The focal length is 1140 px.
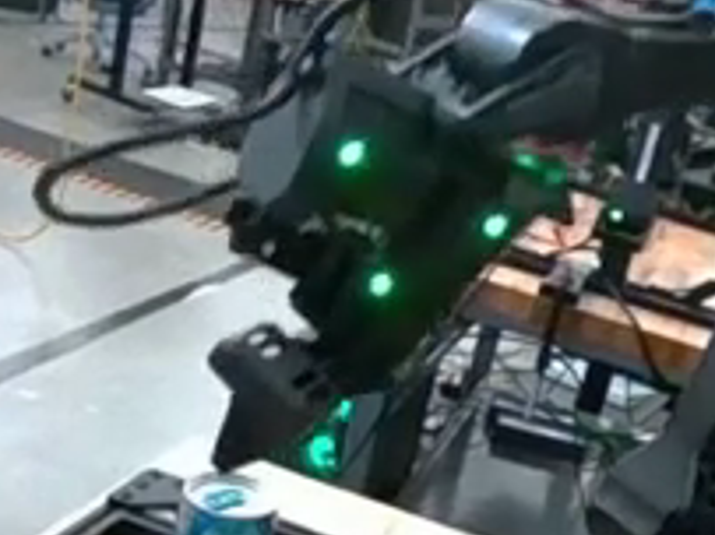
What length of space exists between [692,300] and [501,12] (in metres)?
1.38

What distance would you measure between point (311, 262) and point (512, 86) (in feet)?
0.42

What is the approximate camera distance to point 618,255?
6.005 feet

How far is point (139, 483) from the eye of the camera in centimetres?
87.2

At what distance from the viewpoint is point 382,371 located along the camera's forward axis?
576 millimetres

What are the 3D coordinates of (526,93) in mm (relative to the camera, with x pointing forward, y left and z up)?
(509, -76, 76)

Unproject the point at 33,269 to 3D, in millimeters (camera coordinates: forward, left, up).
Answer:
(4066, 1057, -22)

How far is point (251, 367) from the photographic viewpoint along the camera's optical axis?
20.78 inches

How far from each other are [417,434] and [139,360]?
1.23 metres

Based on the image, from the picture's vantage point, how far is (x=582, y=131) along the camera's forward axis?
1.718 feet

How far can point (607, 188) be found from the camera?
1.77m

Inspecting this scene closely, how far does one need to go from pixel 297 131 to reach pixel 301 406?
4.81 inches

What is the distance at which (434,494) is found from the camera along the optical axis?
2697mm

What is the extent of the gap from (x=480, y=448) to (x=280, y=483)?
82.00 inches

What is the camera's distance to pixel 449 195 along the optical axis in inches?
20.71

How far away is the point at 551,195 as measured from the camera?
54.4cm

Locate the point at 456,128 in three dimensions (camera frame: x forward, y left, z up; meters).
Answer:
(0.505, -0.045, 0.059)
